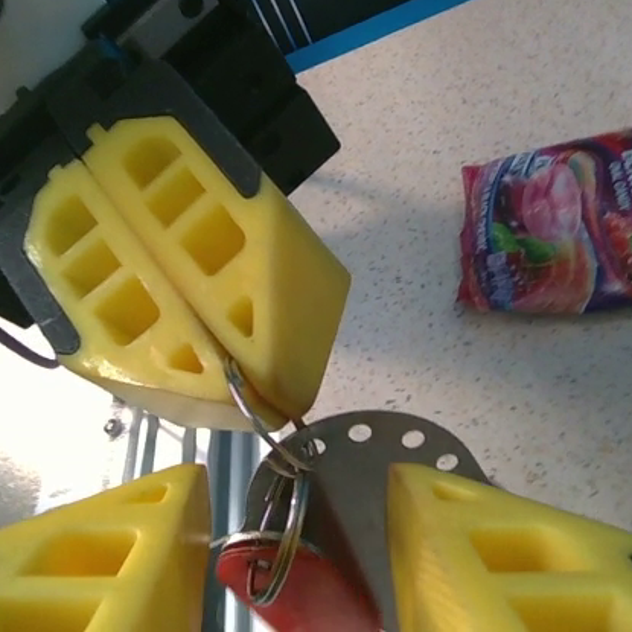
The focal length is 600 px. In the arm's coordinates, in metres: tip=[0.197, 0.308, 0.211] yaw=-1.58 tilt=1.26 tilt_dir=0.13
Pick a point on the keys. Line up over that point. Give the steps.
Keys: pixel (284, 588)
Where the gripper would land: (310, 507)
Offset right in the image ~ -0.009 m
Offset up in the image ~ -0.008 m
Image right, in the arm's axes = (cos(yaw), sin(yaw)) = (cos(-1.58), sin(-1.58)) = (-0.009, -1.000)
Image up, in the arm's axes = (-sin(yaw), cos(yaw)) = (1.000, -0.009)
Move = offset right * image right + offset up * image up = -0.009 * (-0.009, -1.000) + (-0.008) * (1.000, -0.009) = (-0.008, 0.009) m
Target = tip + move = (0.197, 0.308) + (-0.008, 0.009) = (0.189, 0.317) m
Length of the move = sqrt((-0.008)**2 + 0.009**2) = 0.012 m
Lined up to begin with (within 0.02 m)? 0.012 < 0.02, so yes
